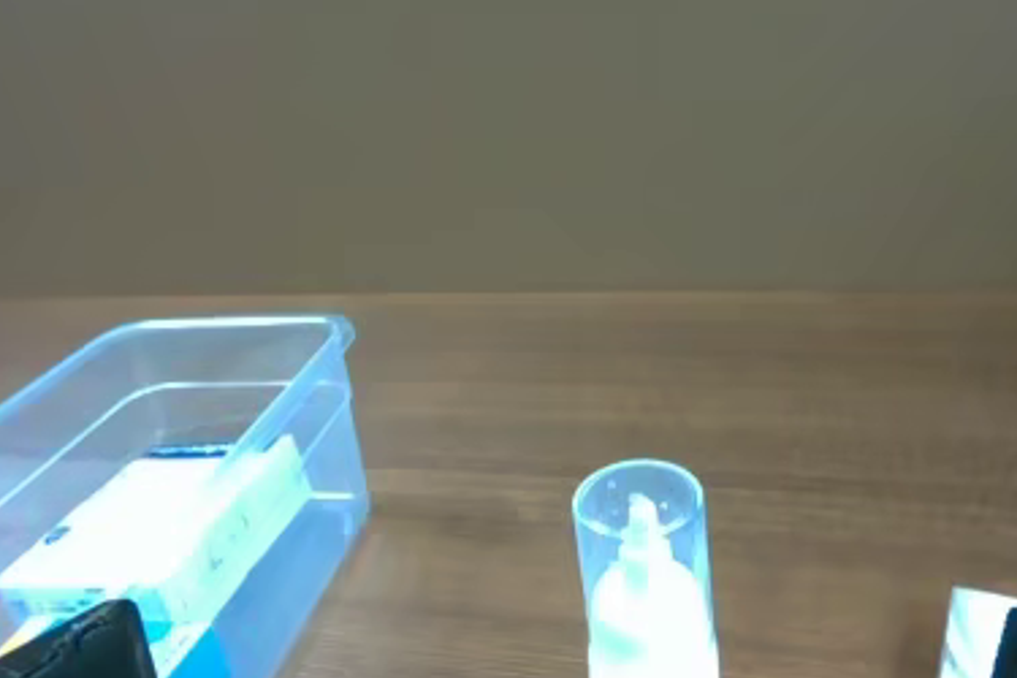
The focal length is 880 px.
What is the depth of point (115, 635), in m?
0.09
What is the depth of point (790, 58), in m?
0.53
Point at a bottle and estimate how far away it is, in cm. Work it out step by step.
Location: (638, 500)
Edges: (588, 645), (715, 634)
Size in the image = √((715 − 588)² + (645 − 634)²) = 127 px
Actual size ≈ 2.9 cm
Depth = focal length × actual size / size in the image = 880 × 2.9 / 127 = 20.1 cm
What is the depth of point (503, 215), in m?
0.63
